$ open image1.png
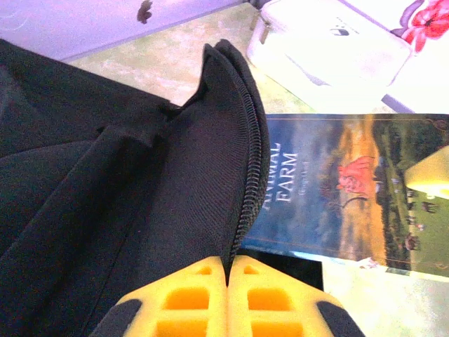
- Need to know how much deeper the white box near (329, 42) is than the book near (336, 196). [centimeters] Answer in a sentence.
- Taking the book near (336, 196) as the reference, the white box near (329, 42) is farther away by 21.1 centimetres.
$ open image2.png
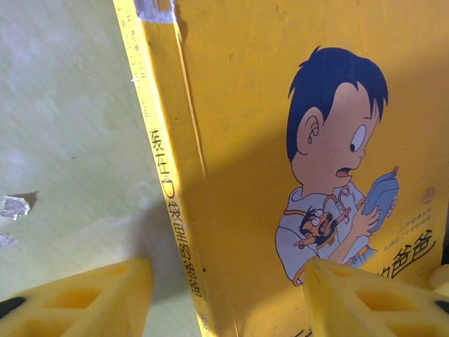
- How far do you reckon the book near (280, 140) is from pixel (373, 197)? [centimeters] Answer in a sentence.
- The vector from the book near (280, 140) to pixel (373, 197) has a length of 5.9 centimetres.
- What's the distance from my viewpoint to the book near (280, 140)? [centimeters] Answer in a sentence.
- The estimated depth of the book near (280, 140) from the camera is 8.8 centimetres.
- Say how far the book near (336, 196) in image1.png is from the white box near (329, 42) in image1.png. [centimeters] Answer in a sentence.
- Between the book near (336, 196) in image1.png and the white box near (329, 42) in image1.png, the distance is 32.2 centimetres.
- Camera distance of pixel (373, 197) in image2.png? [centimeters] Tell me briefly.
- The depth at pixel (373, 197) in image2.png is 11.9 centimetres.
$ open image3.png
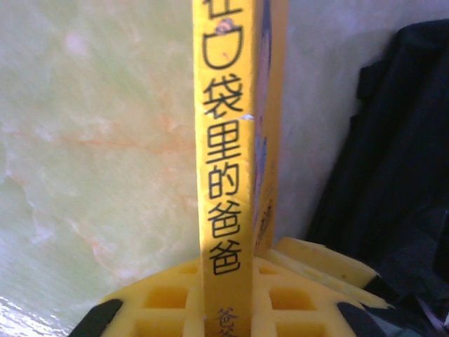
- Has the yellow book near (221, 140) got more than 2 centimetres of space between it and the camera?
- yes
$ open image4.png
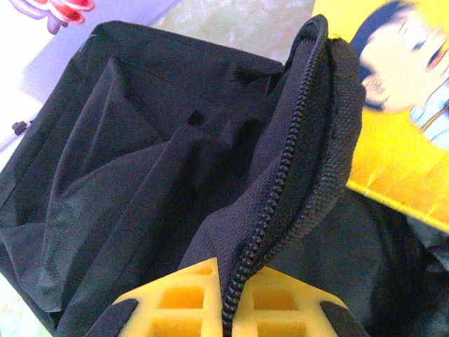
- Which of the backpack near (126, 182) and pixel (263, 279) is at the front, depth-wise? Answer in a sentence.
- In the depth comparison of the backpack near (126, 182) and pixel (263, 279), the closer one is pixel (263, 279).
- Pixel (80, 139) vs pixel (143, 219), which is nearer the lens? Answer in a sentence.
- Between pixel (80, 139) and pixel (143, 219), the one more in the foreground is pixel (143, 219).
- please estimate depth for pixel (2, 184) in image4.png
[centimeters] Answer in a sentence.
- The z-distance from the camera to pixel (2, 184) in image4.png is 30.4 centimetres.
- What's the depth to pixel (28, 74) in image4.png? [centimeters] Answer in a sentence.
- The distance from the camera to pixel (28, 74) in image4.png is 39.9 centimetres.
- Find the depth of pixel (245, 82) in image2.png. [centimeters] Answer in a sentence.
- From the lens, pixel (245, 82) in image2.png is about 7.7 centimetres away.
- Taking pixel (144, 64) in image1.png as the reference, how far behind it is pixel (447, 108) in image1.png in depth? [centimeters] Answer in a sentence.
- Along the optical axis, pixel (447, 108) in image1.png lies beyond pixel (144, 64) in image1.png by 9.4 centimetres.
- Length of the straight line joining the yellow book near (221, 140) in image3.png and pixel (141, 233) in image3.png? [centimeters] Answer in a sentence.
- The actual distance between the yellow book near (221, 140) in image3.png and pixel (141, 233) in image3.png is close to 11.4 centimetres.
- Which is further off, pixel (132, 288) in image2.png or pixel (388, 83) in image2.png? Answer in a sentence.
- Between pixel (132, 288) in image2.png and pixel (388, 83) in image2.png, the one lying at greater depth is pixel (388, 83) in image2.png.
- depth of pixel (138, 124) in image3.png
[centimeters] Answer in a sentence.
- The distance between the lens and pixel (138, 124) in image3.png is 13.4 centimetres.
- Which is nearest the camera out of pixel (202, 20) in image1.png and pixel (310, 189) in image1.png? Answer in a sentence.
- Pixel (202, 20) in image1.png and pixel (310, 189) in image1.png differ in depth, and the closer of them is pixel (310, 189) in image1.png.
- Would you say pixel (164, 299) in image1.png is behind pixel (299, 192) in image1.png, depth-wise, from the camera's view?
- no
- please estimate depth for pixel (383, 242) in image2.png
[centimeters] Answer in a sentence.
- The picture puts pixel (383, 242) in image2.png at a depth of 13.3 centimetres.
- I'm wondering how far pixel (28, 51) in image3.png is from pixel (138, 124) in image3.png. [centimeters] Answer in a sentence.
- The segment joining pixel (138, 124) in image3.png and pixel (28, 51) in image3.png has a length of 5.0 centimetres.
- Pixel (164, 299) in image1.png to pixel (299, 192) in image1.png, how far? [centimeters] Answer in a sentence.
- The 3D distance between pixel (164, 299) in image1.png and pixel (299, 192) in image1.png comes to 20.3 centimetres.
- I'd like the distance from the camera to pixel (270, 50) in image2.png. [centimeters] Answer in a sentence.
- From the lens, pixel (270, 50) in image2.png is about 7.9 centimetres away.
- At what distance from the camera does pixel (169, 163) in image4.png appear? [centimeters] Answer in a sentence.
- As far as I can tell, pixel (169, 163) in image4.png is 23.6 centimetres from the camera.
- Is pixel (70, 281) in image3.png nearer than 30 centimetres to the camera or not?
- yes
